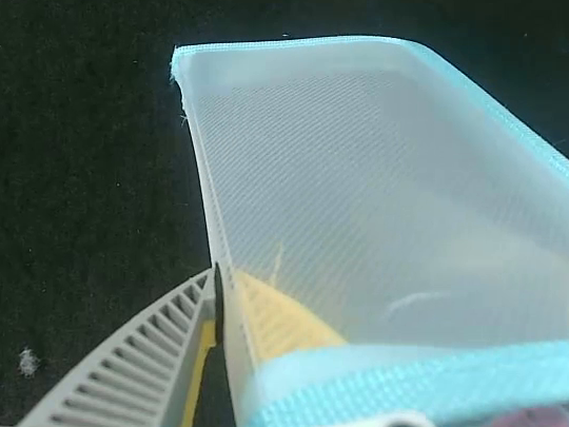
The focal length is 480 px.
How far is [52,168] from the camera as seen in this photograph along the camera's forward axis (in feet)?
0.741

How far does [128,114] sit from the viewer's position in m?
0.230

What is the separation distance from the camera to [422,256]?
0.645 feet

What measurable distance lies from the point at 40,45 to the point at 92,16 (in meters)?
0.029

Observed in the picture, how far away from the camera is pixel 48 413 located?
7.8 cm

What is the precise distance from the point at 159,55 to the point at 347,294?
14.9cm

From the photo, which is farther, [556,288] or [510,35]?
[510,35]

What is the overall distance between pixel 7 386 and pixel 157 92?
0.154 meters

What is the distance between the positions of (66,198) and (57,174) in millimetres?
12

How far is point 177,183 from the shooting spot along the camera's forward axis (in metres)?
0.232

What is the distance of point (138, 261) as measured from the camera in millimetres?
227

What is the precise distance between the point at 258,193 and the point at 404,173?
0.222 ft

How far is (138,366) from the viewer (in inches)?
3.93

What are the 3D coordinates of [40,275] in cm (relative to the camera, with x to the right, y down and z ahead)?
(-11.4, 2.9, 22.2)

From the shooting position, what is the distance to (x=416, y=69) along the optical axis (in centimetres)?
24.0

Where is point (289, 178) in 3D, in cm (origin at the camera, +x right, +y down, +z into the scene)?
(0.2, -1.5, 20.7)

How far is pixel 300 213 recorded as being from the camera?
7.81 inches

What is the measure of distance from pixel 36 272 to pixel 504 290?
0.669ft

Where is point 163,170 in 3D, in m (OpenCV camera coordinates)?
(-0.059, -0.021, 0.231)
